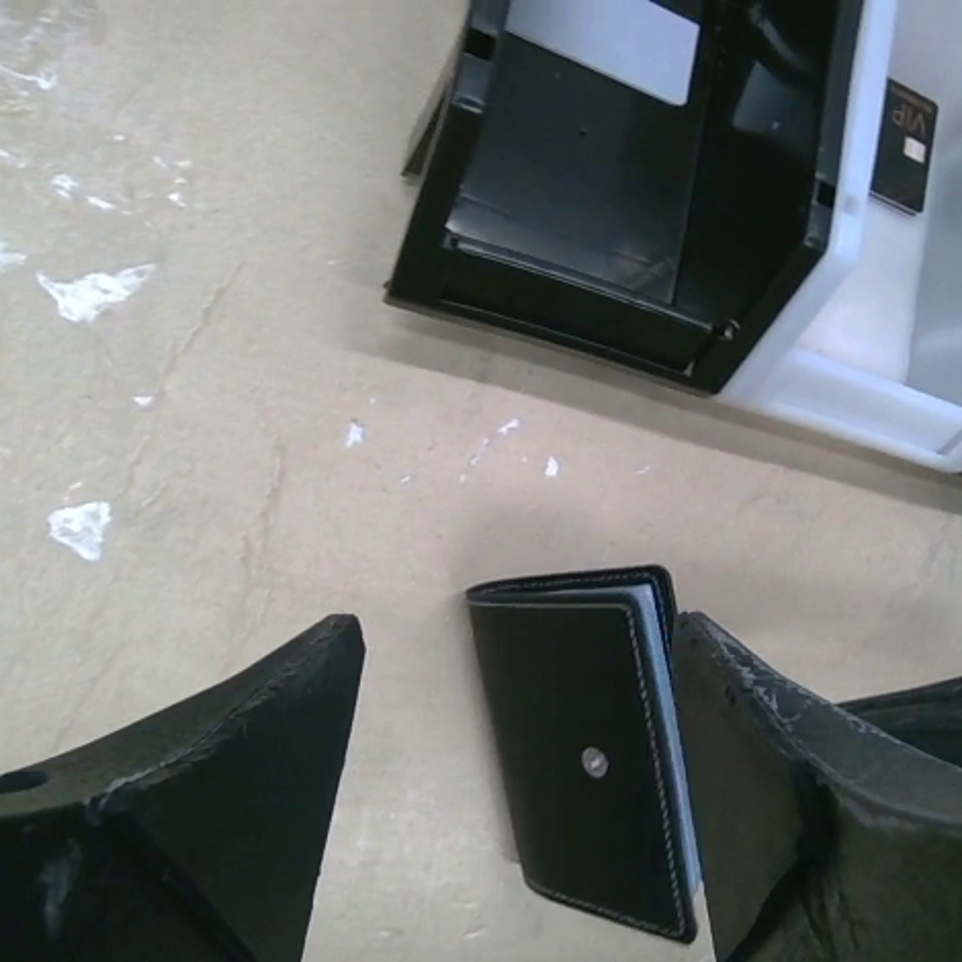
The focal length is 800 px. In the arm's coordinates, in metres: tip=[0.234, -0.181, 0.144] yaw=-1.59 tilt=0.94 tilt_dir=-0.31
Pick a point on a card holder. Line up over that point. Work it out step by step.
Card holder: pixel (580, 748)
Where the gripper would land: (386, 591)
Offset right in the picture: about 0.050 m
Offset up in the picture: about -0.044 m
Picture right, in the arm's axes = (cos(yaw), sin(yaw)) = (cos(-1.59), sin(-1.59)) = (-0.019, -1.000)
Picture up, in the arm's axes = (-sin(yaw), cos(yaw)) = (1.000, -0.019)
Move = offset right * picture right + offset up * picture up = 0.050 * (-0.019, -1.000) + (-0.044) * (1.000, -0.019) = (-0.045, -0.049) m
New position = tip + move = (0.234, -0.181) + (-0.045, -0.049) = (0.189, -0.230) m
Distance to move = sqrt((-0.045)^2 + (-0.049)^2) = 0.067 m
Already lined up (within 0.02 m)? 0.067 >= 0.02, so no
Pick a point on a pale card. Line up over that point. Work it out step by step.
Pale card: pixel (600, 41)
Where the gripper would land: (386, 591)
Offset right in the picture: about 0.074 m
Offset up in the picture: about 0.204 m
Picture right, in the arm's axes = (cos(yaw), sin(yaw)) = (cos(-1.59), sin(-1.59)) = (-0.019, -1.000)
Picture up, in the arm's axes = (-sin(yaw), cos(yaw)) = (1.000, -0.019)
Move = offset right * picture right + offset up * picture up = 0.074 * (-0.019, -1.000) + 0.204 * (1.000, -0.019) = (0.203, -0.078) m
New position = tip + move = (0.234, -0.181) + (0.203, -0.078) = (0.437, -0.259) m
Distance to move = sqrt(0.203^2 + (-0.078)^2) = 0.217 m
Already lined up (within 0.02 m)? 0.217 >= 0.02, so no
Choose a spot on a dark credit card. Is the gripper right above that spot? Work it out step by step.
Dark credit card: pixel (901, 148)
Where the gripper would land: (386, 591)
Offset right in the picture: about 0.223 m
Offset up in the picture: about 0.194 m
Picture right, in the arm's axes = (cos(yaw), sin(yaw)) = (cos(-1.59), sin(-1.59)) = (-0.019, -1.000)
Picture up, in the arm's axes = (-sin(yaw), cos(yaw)) = (1.000, -0.019)
Move = offset right * picture right + offset up * picture up = 0.223 * (-0.019, -1.000) + 0.194 * (1.000, -0.019) = (0.190, -0.227) m
New position = tip + move = (0.234, -0.181) + (0.190, -0.227) = (0.424, -0.408) m
Distance to move = sqrt(0.190^2 + (-0.227)^2) = 0.296 m
Lined up (within 0.02 m)? 0.296 >= 0.02, so no
